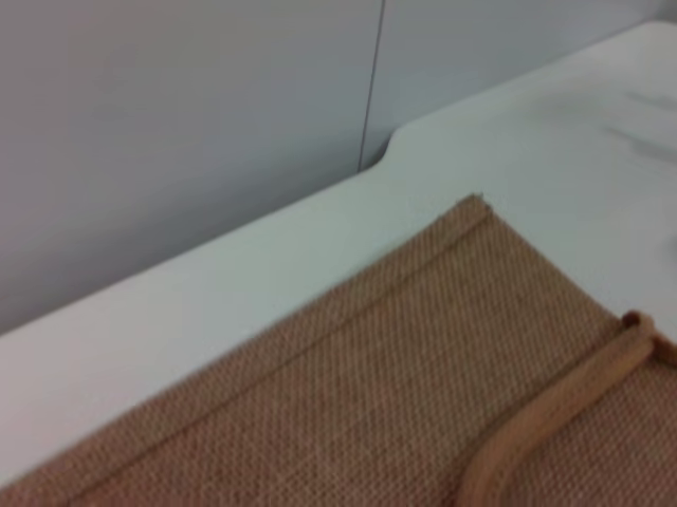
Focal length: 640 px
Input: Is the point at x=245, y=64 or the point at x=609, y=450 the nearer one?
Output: It's the point at x=609, y=450.
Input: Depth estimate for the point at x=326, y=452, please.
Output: About 23.6 centimetres from the camera.
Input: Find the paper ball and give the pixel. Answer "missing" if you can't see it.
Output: missing
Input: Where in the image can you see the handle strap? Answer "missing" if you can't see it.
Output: x=561, y=413
